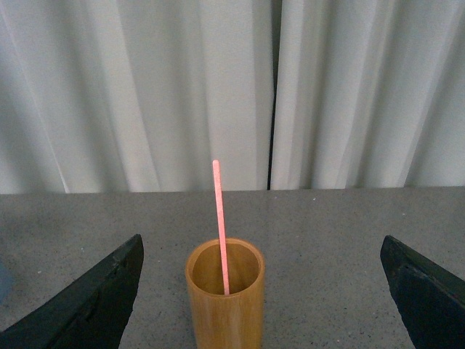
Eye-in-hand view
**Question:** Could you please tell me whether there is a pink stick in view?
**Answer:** Yes, there is.

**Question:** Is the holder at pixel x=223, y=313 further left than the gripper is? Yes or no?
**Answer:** Yes.

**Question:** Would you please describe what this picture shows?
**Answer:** A thin pink stick stands in an orange-brown cylindrical cup on a dark grey surface, with dark gripper fingers on either side and a pale pleated backdrop behind.

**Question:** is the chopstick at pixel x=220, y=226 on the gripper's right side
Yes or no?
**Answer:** No.

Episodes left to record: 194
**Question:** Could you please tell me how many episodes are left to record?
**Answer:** 194 episodes

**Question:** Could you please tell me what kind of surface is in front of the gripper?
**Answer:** It is a flat, dark grey surface with a pale curtain-like backdrop behind it.

